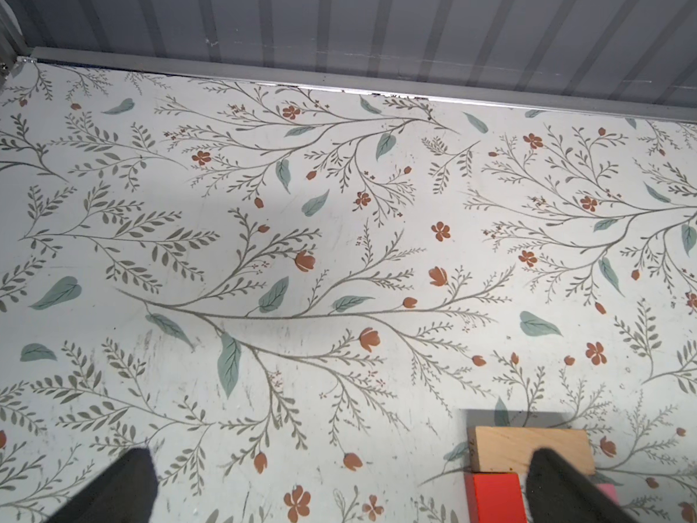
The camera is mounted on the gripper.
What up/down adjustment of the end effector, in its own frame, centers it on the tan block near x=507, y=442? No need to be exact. Go 5 inches down.
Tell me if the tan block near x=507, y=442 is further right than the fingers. yep
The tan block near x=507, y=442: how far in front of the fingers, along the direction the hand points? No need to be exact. The tan block near x=507, y=442: 4 inches.
